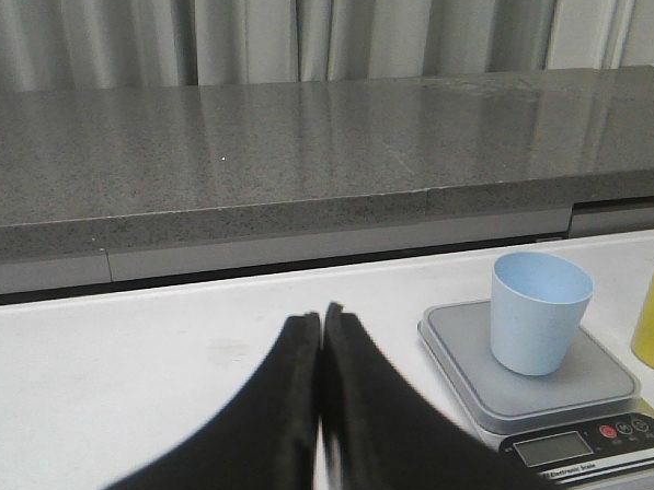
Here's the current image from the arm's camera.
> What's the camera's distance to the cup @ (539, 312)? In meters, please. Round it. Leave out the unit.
0.41
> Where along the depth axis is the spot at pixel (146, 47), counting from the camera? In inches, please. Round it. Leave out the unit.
43
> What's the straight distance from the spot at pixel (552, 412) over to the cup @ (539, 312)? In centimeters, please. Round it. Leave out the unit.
8
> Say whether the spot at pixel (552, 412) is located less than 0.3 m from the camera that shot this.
nope
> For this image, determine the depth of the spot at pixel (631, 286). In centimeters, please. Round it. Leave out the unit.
64
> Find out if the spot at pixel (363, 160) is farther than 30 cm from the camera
yep
